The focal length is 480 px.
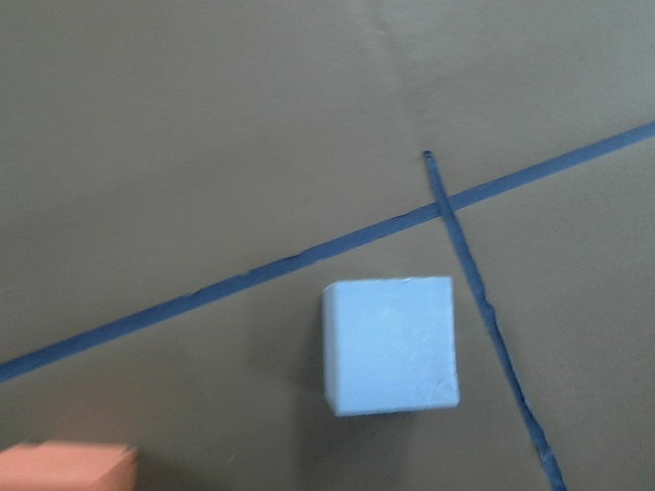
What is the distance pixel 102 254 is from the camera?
281mm

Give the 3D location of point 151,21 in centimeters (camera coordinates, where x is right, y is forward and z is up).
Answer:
(-11.3, 30.4, 14.5)

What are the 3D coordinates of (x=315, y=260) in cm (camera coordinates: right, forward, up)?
(-0.8, 29.2, -0.7)

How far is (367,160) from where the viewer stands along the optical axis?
305 mm

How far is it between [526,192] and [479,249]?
0.167 ft

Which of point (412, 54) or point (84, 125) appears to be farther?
point (412, 54)

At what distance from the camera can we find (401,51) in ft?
1.045

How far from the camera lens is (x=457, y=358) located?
11.50 inches

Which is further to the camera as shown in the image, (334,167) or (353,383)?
(334,167)

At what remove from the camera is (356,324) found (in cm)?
23.2

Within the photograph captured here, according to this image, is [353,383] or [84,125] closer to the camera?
[353,383]

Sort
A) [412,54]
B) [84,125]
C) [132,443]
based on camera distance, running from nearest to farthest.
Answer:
[132,443] < [84,125] < [412,54]

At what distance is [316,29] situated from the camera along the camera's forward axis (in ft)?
1.033

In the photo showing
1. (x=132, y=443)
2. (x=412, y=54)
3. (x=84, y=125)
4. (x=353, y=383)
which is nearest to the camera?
(x=353, y=383)

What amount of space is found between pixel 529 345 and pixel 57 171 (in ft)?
1.008

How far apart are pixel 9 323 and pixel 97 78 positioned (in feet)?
0.511

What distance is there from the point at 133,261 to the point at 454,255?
19.6 cm

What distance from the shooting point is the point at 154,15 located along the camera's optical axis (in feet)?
1.000

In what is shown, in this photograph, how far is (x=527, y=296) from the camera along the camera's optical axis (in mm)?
302

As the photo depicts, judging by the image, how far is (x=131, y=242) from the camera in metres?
0.283

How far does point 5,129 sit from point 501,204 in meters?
0.311

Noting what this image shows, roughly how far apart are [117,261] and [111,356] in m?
0.055

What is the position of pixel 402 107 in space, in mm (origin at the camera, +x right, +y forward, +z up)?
(49, 313, 92)
